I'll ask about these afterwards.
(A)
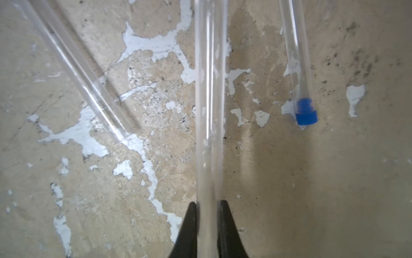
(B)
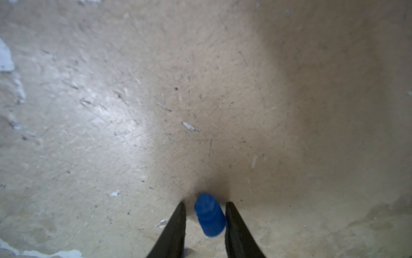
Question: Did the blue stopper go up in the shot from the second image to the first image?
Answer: Yes.

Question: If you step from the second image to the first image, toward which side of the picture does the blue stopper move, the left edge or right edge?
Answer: Right edge.

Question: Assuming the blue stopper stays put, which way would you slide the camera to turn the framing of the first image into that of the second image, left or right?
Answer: Right.

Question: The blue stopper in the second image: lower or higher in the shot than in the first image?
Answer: Lower.

